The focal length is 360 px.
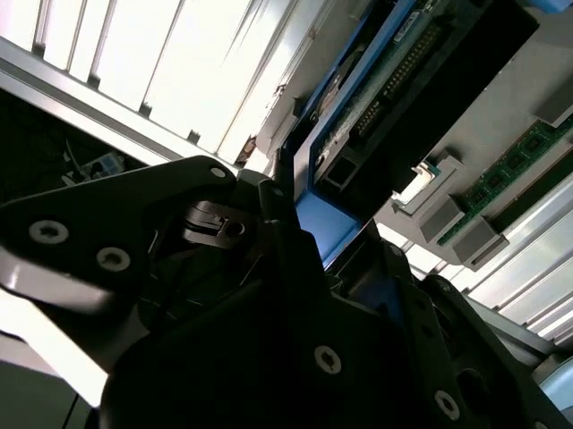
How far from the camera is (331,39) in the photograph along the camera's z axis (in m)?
0.221

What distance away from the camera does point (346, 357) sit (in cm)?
6.8

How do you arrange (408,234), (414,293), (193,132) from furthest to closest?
(408,234) > (193,132) > (414,293)

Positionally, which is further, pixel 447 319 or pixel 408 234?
pixel 408 234

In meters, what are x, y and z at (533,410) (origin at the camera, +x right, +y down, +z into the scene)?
(0.060, 0.047, 0.084)

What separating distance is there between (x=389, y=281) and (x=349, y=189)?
31mm

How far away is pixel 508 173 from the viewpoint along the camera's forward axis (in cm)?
23.7

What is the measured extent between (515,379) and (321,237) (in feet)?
0.217

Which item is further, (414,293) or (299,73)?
(299,73)

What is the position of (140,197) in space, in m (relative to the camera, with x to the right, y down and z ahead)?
(-0.035, -0.004, 0.085)

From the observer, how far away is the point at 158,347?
0.061 meters

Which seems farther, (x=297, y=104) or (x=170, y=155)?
(x=170, y=155)

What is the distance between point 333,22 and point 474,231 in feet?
0.616

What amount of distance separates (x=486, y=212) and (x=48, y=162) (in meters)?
1.347

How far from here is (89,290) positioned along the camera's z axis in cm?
6.1

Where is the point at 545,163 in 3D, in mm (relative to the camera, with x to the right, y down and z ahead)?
(187, -36, 250)

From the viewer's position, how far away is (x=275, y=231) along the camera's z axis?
93 mm

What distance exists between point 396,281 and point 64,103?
272 millimetres

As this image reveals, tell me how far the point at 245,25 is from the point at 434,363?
222 millimetres

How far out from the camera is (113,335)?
0.064 m

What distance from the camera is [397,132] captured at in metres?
0.103

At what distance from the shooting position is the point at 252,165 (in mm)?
278

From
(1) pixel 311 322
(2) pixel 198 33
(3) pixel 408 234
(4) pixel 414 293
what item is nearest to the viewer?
(1) pixel 311 322
